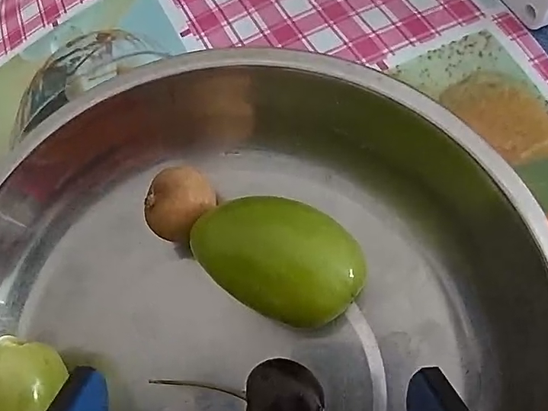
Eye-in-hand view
(1) If you cropped rows off the bottom of the photo one at a time, which of the dark round plum-like fruit at column 283, row 392 or the smooth oval green fruit at column 283, row 258 would disappear first? Format: JSON
Solution: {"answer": "the dark round plum-like fruit"}
(2) Scanning this image right to left, as in Arabic, would you reach the round silver metal bowl at column 55, row 258 before or after the centre? Format: JSON
Solution: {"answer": "after"}
